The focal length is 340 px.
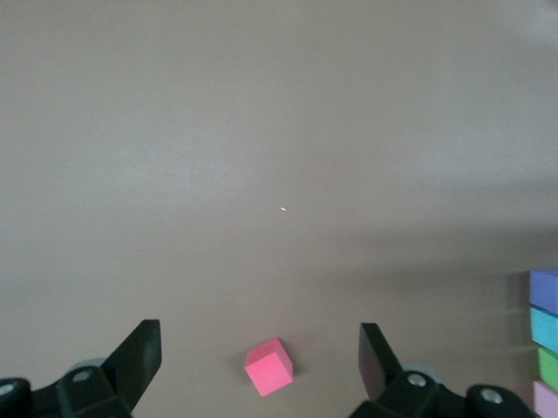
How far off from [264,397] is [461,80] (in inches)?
26.75

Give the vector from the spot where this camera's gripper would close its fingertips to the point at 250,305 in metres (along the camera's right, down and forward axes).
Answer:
(-0.047, 0.108, 0.455)

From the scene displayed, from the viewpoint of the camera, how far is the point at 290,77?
597mm

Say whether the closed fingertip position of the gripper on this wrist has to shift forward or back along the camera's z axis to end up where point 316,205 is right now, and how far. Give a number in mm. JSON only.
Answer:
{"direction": "forward", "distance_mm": 444}

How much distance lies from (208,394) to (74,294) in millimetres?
312

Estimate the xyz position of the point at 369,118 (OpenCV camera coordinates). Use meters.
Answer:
(0.155, -0.167, 0.599)

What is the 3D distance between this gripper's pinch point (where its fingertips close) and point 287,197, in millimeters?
453

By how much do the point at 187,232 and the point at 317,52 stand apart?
1.306 feet

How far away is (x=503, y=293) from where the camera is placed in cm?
61.2

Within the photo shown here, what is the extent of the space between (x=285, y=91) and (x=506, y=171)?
0.420 metres

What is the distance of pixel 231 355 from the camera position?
24.61 inches

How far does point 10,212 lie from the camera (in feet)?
2.019

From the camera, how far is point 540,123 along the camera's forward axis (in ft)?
1.954

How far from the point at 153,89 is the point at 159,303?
390 mm

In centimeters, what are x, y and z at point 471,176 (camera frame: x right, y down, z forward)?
(34.0, -6.5, 60.2)

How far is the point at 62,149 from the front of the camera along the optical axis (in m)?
0.609

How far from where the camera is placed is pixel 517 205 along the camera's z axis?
0.603m

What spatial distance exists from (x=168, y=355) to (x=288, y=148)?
1.452 feet

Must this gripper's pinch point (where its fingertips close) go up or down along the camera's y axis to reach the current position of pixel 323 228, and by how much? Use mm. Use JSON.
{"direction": "up", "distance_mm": 34}

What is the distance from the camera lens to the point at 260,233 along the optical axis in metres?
0.612

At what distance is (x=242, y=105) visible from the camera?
23.66 inches

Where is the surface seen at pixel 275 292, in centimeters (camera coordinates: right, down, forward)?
(-1.2, 14.5, 61.8)
